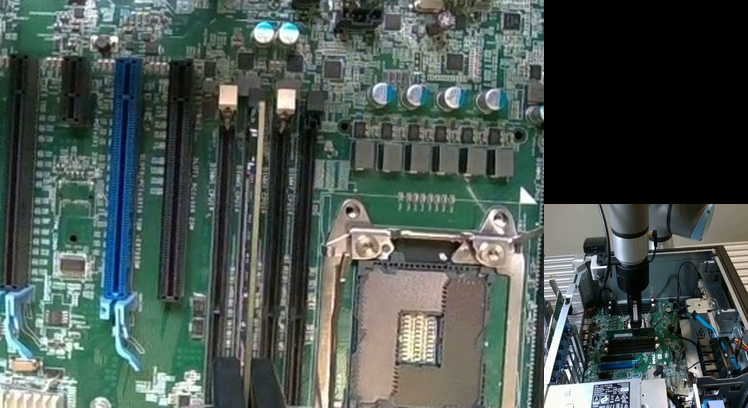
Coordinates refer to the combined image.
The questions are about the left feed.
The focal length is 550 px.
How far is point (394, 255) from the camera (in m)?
0.208
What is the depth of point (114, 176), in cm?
20.7
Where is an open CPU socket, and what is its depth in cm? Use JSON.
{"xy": [424, 320], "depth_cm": 20.8}
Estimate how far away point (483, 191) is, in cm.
20.8
